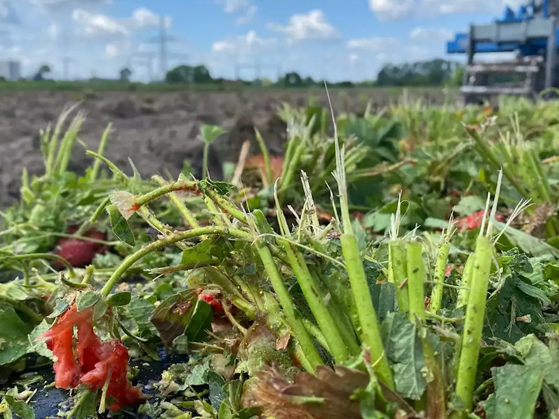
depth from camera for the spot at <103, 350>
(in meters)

approx. 0.355 m

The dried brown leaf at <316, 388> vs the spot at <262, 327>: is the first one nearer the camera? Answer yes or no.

yes

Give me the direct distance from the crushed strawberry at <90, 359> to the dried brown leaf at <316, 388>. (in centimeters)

approx. 11.8 cm

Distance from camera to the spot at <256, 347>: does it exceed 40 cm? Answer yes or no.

no

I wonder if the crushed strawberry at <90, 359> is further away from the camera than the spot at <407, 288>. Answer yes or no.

yes

